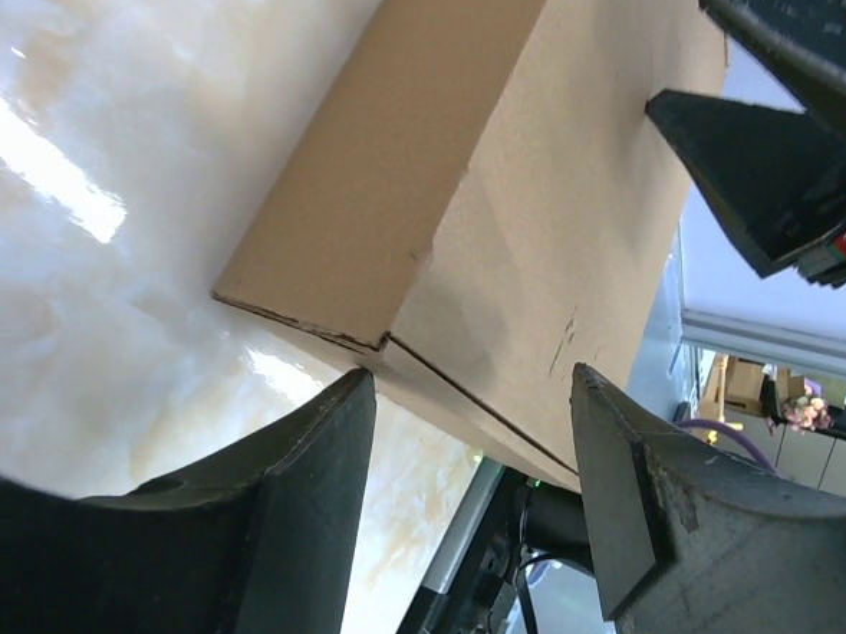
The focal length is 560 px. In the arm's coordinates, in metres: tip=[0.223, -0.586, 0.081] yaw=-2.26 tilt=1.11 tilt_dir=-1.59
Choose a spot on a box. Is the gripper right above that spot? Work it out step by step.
Box: at (464, 227)
Spot straight below the gripper: (470, 379)
Error right in the picture ≈ -0.005 m
Error up in the picture ≈ 0.041 m
Picture right, in the arm's axes = (cos(yaw), sin(yaw)) = (cos(-2.26), sin(-2.26)) = (-0.636, -0.772)
Picture up, in the arm's axes = (-sin(yaw), cos(yaw)) = (0.772, -0.636)
Move = error right × picture right + error up × picture up = -0.005 × (-0.636, -0.772) + 0.041 × (0.772, -0.636) = (0.035, -0.022) m
Target = tip + move = (0.223, -0.586) + (0.035, -0.022) = (0.258, -0.608) m
Length of the move = √(0.035² + (-0.022)²) = 0.041 m
Lined up (within 0.02 m)? 0.041 ≥ 0.02, so no
